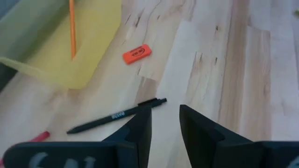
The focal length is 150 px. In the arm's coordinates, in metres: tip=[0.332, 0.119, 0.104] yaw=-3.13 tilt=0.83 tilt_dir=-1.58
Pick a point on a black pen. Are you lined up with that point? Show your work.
Black pen: at (117, 115)
Where the gripper would land if lowered straight down: (156, 136)
Offset right in the image ≈ -0.056 m
Offset up in the image ≈ 0.028 m
Image right, in the arm's axes = (cos(yaw), sin(yaw)) = (cos(-3.13), sin(-3.13)) = (-1.000, -0.012)
Image up, in the arm's axes = (-sin(yaw), cos(yaw)) = (0.012, -1.000)
Move = offset right * image right + offset up * image up = -0.056 * (-1.000, -0.012) + 0.028 * (0.012, -1.000) = (0.056, -0.027) m
Goal = tip + move = (0.332, 0.119) + (0.056, -0.027) = (0.388, 0.092) m
Distance to move = sqrt(0.056^2 + (-0.027)^2) = 0.062 m
Lined up (within 0.02 m)? 0.062 >= 0.02, so no
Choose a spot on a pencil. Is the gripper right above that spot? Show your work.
Pencil: at (72, 28)
Where the gripper would land if lowered straight down: (156, 136)
Offset right in the image ≈ -0.145 m
Offset up in the image ≈ 0.176 m
Image right, in the arm's axes = (cos(yaw), sin(yaw)) = (cos(-3.13), sin(-3.13)) = (-1.000, -0.012)
Image up, in the arm's axes = (-sin(yaw), cos(yaw)) = (0.012, -1.000)
Move = offset right * image right + offset up * image up = -0.145 * (-1.000, -0.012) + 0.176 * (0.012, -1.000) = (0.147, -0.174) m
Goal = tip + move = (0.332, 0.119) + (0.147, -0.174) = (0.479, -0.055) m
Distance to move = sqrt(0.147^2 + (-0.174)^2) = 0.228 m
Lined up (within 0.02 m)? 0.228 >= 0.02, so no
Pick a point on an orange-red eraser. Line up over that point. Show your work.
Orange-red eraser: at (136, 53)
Where the gripper would land if lowered straight down: (156, 136)
Offset right in the image ≈ -0.032 m
Offset up in the image ≈ 0.135 m
Image right, in the arm's axes = (cos(yaw), sin(yaw)) = (cos(-3.13), sin(-3.13)) = (-1.000, -0.012)
Image up, in the arm's axes = (-sin(yaw), cos(yaw)) = (0.012, -1.000)
Move = offset right * image right + offset up * image up = -0.032 * (-1.000, -0.012) + 0.135 * (0.012, -1.000) = (0.034, -0.135) m
Goal = tip + move = (0.332, 0.119) + (0.034, -0.135) = (0.366, -0.016) m
Distance to move = sqrt(0.034^2 + (-0.135)^2) = 0.139 m
Lined up before the move (within 0.02 m)? 0.139 >= 0.02, so no
